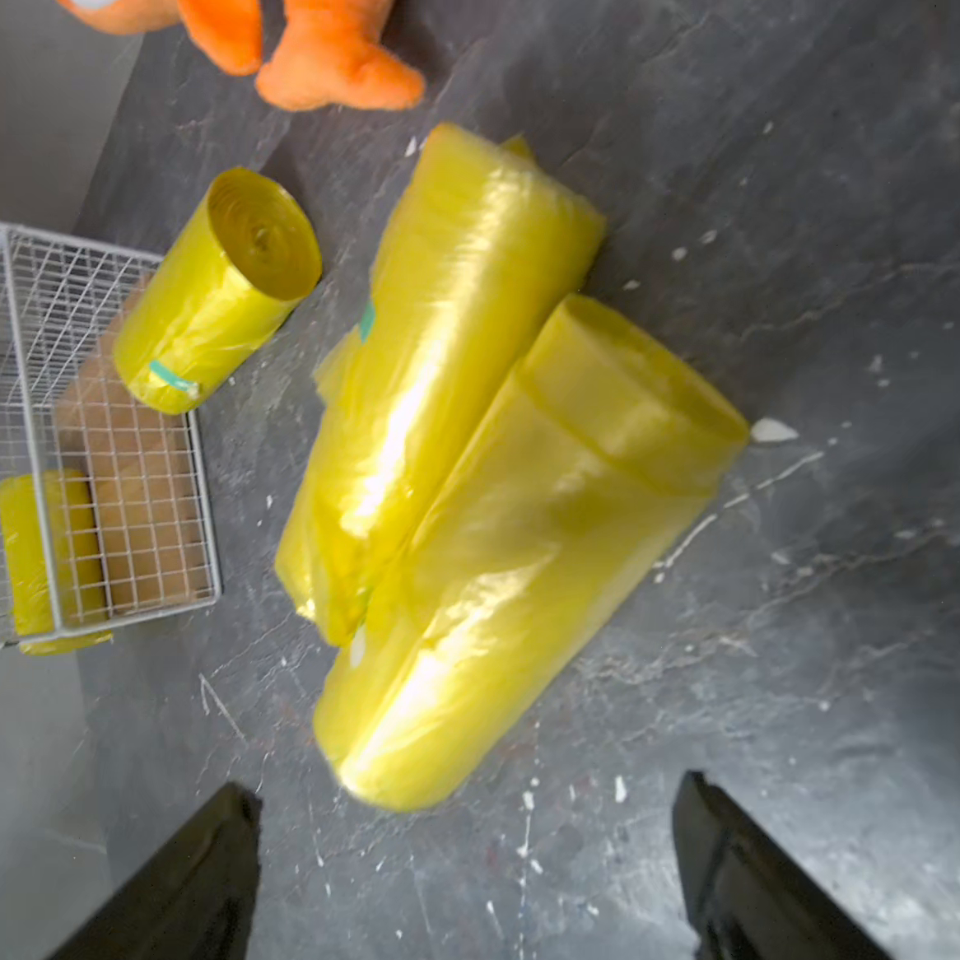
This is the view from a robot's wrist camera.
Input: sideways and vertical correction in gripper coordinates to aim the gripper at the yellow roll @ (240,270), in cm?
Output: 9.2 cm left, then 6.4 cm up.
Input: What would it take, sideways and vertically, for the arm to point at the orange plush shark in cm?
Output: 4.8 cm left, then 12.2 cm up.
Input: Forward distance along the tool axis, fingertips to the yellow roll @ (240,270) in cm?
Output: About 16.0 cm.
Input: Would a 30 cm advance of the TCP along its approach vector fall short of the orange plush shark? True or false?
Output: False.
